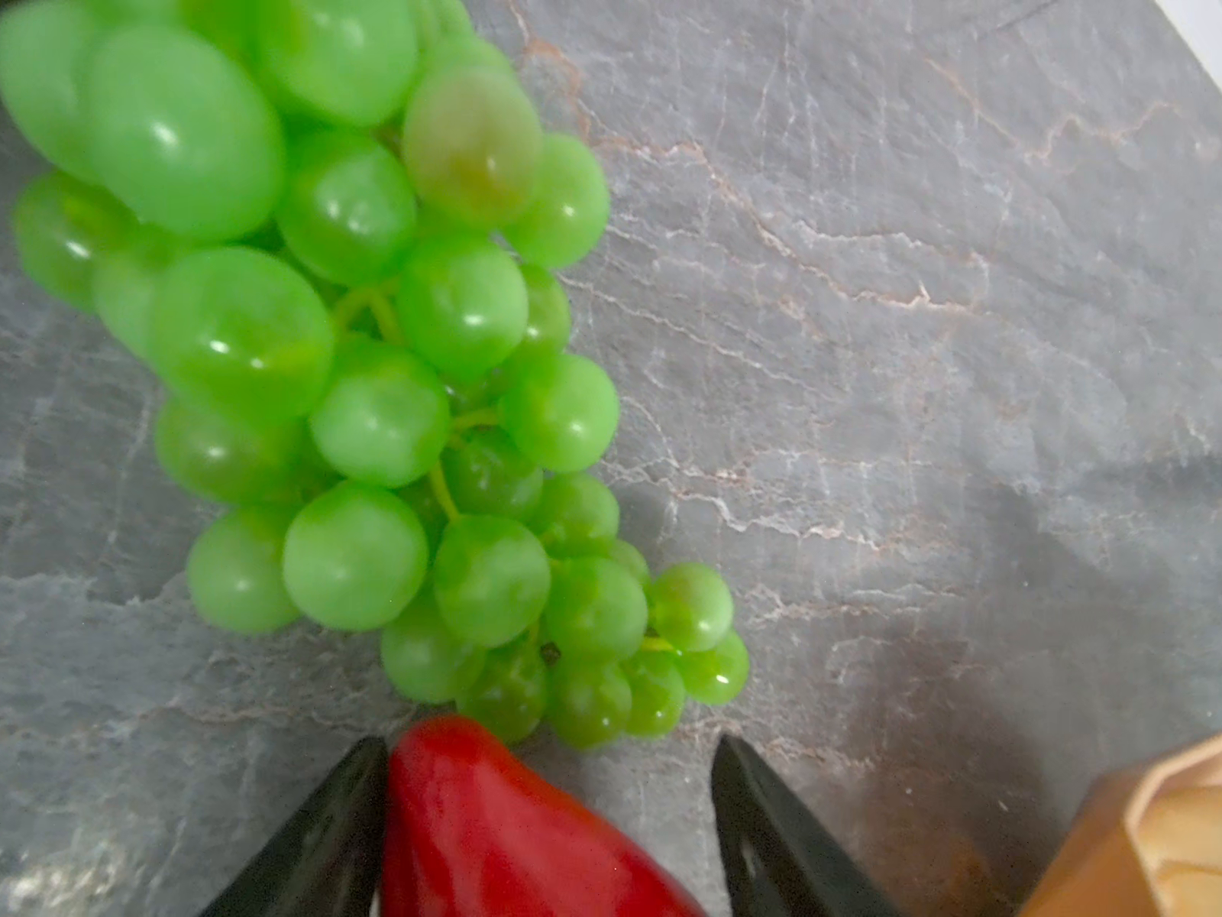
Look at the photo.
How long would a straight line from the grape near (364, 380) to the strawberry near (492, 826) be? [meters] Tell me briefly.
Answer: I get 0.057 metres.
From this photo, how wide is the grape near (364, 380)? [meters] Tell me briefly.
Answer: Just about 0.016 metres.
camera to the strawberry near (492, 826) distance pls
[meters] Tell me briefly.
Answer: Roughly 0.068 metres from the viewpoint.
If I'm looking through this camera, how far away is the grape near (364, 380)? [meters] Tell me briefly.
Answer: Close to 0.064 metres.
